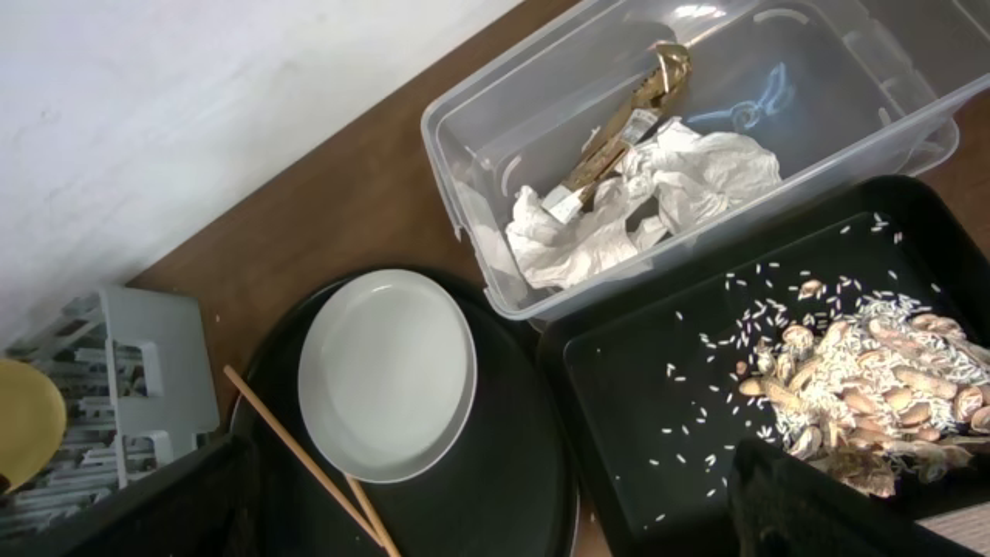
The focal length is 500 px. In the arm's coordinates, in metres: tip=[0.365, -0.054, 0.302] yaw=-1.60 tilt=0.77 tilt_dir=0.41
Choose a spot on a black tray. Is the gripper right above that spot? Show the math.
Black tray: pixel (610, 347)
Spot straight below the gripper: (648, 423)
Error right in the image ≈ -0.025 m
Error up in the image ≈ 0.056 m
Image right, in the arm's axes = (cos(yaw), sin(yaw)) = (cos(-1.60), sin(-1.60)) = (-0.029, -1.000)
Image up, in the arm's axes = (-sin(yaw), cos(yaw)) = (1.000, -0.029)
Move = error right * image right + error up * image up = -0.025 * (-0.029, -1.000) + 0.056 * (1.000, -0.029) = (0.057, 0.023) m
Target = tip + move = (0.365, -0.054) + (0.057, 0.023) = (0.422, -0.031) m
Distance to move = sqrt(0.057^2 + 0.023^2) = 0.061 m
Lined up (within 0.02 m)? 0.061 >= 0.02, so no
